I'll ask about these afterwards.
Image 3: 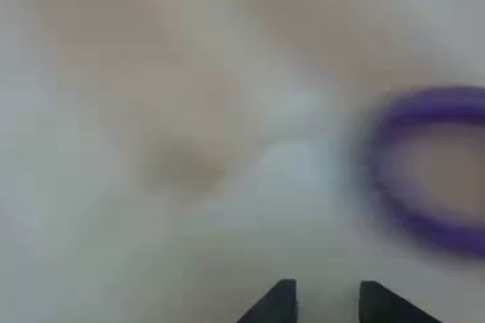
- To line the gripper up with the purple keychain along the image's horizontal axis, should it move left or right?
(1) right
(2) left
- (1) right
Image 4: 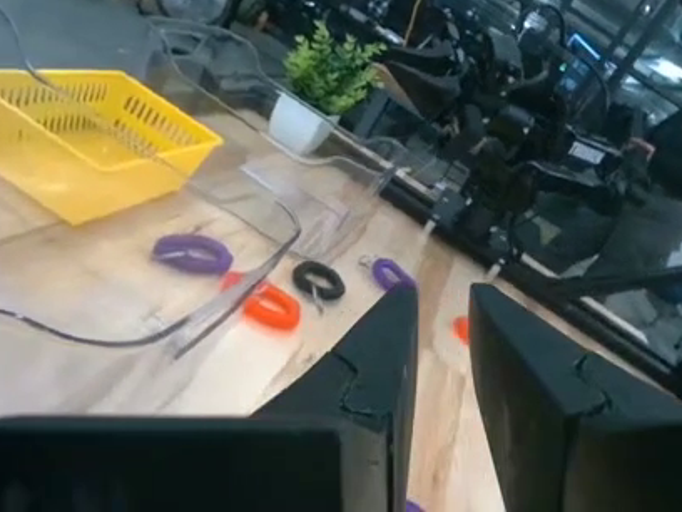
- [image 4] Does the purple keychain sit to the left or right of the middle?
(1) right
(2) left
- (2) left
